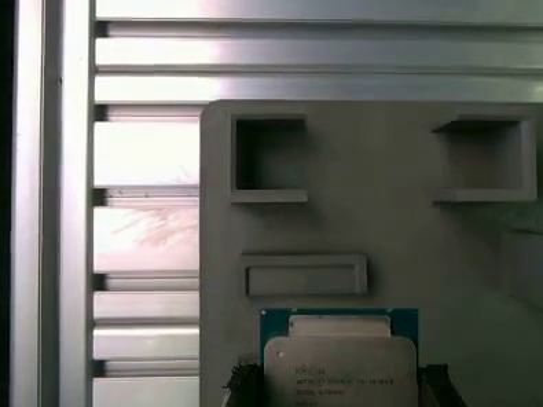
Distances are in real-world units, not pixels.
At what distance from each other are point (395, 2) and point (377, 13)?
1.0 cm

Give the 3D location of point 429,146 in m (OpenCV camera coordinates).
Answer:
(0.075, -0.027, 0.252)

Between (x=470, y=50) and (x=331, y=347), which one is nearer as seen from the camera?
(x=331, y=347)

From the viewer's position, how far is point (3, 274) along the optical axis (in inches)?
43.50

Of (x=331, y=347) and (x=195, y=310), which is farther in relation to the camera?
(x=195, y=310)

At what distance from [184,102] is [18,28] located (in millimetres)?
86

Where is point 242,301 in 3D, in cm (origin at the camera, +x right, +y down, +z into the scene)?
(-1.3, 4.5, 25.4)

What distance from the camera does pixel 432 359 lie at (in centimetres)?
25.4

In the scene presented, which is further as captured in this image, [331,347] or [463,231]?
[463,231]

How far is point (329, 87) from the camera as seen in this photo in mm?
259

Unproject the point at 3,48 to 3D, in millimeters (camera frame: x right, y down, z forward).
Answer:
(-529, -307, 1089)

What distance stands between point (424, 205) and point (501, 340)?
73 mm

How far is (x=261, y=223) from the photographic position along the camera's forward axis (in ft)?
0.836

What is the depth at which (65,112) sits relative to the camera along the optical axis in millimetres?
260

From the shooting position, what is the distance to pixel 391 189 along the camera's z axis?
9.96 inches

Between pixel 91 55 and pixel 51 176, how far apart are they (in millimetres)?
60

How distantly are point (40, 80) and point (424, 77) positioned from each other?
0.599 feet

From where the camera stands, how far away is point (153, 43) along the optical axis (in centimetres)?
26.0

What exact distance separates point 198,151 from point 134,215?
0.139 ft

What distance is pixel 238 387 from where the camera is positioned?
0.145m

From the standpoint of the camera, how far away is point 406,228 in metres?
0.253
